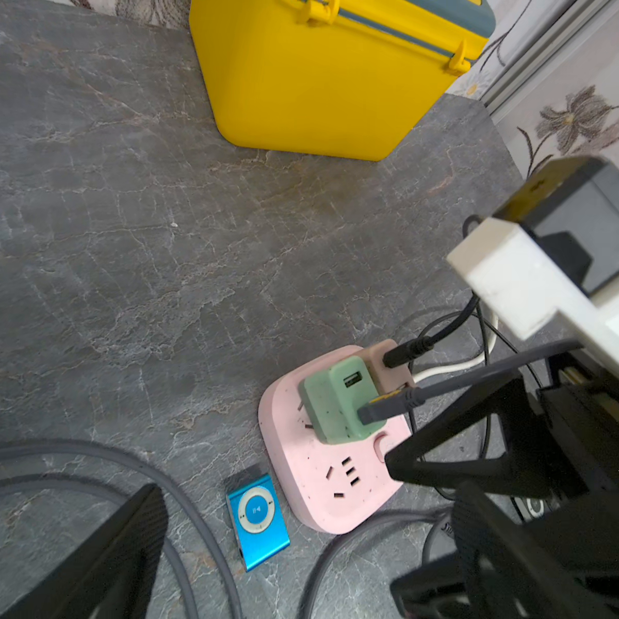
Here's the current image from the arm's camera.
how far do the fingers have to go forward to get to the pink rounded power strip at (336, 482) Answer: About 8.3 cm.
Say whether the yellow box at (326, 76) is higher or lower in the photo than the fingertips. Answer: Higher.
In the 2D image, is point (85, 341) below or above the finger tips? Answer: Above.
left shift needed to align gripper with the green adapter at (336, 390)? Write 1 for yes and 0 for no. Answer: 0
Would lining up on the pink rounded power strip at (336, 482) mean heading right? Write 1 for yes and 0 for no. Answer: 1
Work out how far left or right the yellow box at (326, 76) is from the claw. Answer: Right 1.6 cm.
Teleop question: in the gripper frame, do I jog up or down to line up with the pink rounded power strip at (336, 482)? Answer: Down.
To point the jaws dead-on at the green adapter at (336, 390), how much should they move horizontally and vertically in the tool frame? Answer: Right 1.7 cm / down 3.5 cm.
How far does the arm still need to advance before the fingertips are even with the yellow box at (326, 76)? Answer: About 24.8 cm.
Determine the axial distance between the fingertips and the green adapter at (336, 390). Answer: About 8.6 cm.
